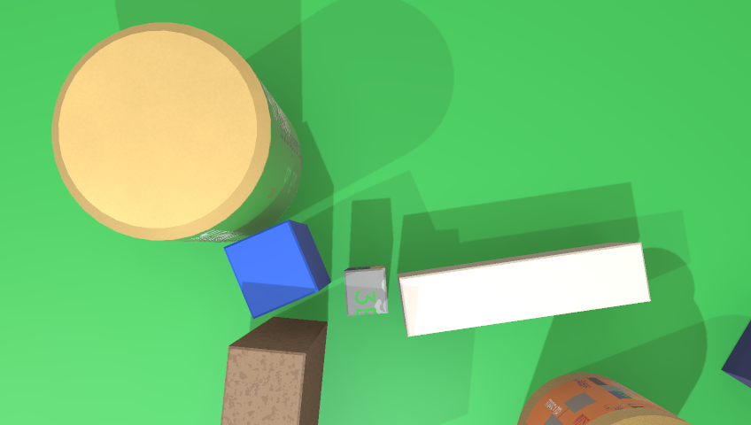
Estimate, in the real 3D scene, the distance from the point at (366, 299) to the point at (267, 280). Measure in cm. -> 4.4
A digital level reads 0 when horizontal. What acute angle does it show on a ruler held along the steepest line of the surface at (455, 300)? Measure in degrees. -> 0
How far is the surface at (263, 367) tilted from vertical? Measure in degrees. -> 90
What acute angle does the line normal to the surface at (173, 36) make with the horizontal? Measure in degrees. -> 88
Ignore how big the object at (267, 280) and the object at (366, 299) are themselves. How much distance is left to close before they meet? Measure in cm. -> 0.9
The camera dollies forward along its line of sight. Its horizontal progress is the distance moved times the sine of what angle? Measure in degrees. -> 3
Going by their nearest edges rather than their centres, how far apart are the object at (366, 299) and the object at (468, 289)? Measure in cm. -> 0.6
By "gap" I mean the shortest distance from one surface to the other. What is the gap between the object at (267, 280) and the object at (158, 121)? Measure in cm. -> 0.5
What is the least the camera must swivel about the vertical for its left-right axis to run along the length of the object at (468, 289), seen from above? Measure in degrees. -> 8
